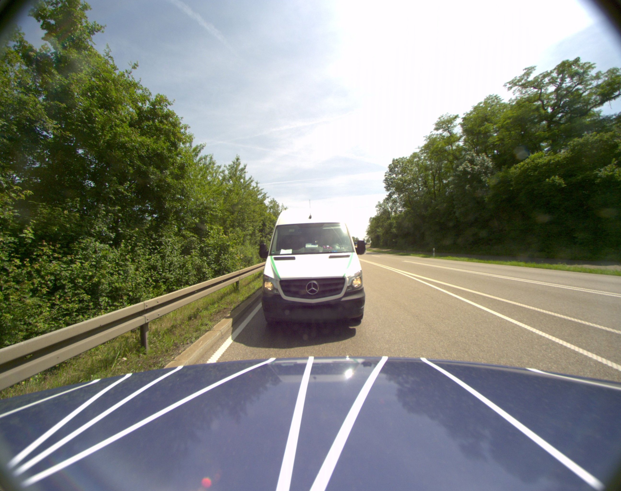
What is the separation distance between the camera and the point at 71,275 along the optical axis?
14.3ft

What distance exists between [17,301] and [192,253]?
613cm

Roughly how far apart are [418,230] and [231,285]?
45256 millimetres

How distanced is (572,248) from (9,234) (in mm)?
29326

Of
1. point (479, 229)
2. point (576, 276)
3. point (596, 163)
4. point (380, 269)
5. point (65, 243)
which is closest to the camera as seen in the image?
point (65, 243)

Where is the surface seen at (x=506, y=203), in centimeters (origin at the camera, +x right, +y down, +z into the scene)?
(1855, -423, 2081)

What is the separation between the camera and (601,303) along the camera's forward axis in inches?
218

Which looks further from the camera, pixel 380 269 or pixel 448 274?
pixel 380 269

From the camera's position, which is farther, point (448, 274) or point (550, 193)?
point (550, 193)

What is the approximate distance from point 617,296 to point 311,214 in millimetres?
8814

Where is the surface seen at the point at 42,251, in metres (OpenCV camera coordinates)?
(-5.17, 0.06, 4.19)

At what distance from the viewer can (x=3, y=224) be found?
11.1ft

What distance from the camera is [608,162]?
52.0 feet

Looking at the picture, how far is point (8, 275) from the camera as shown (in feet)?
11.2

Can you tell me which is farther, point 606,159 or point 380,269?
point 606,159

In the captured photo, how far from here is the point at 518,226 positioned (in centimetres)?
2124

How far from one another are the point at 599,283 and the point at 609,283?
47 cm

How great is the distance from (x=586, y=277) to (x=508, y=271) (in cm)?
270

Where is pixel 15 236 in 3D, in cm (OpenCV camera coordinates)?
(-516, -20, 380)

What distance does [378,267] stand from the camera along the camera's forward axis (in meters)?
15.1

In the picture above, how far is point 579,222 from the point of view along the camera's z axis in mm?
16897

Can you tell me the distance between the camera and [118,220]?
5.75 m

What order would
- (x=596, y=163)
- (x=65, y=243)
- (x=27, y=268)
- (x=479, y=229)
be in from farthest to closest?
1. (x=479, y=229)
2. (x=596, y=163)
3. (x=65, y=243)
4. (x=27, y=268)
